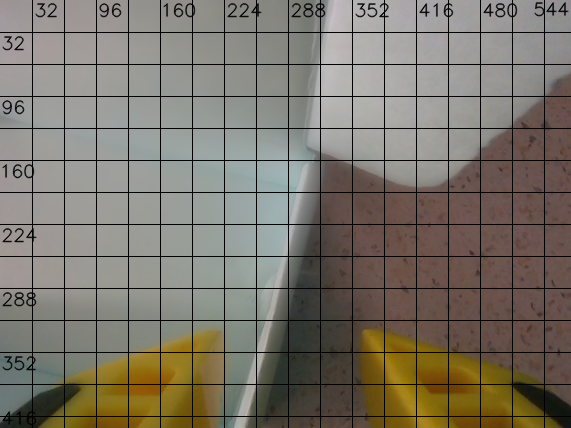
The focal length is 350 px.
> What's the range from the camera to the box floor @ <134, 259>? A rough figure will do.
6 inches
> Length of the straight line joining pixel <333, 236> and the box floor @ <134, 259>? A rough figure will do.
3 inches
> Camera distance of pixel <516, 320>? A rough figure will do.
6 inches
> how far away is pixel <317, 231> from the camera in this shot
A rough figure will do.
6 inches
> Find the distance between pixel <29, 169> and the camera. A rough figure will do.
6 inches
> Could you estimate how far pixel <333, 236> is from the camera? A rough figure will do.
6 inches
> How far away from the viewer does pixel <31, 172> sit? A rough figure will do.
6 inches
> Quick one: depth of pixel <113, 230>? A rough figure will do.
6 inches
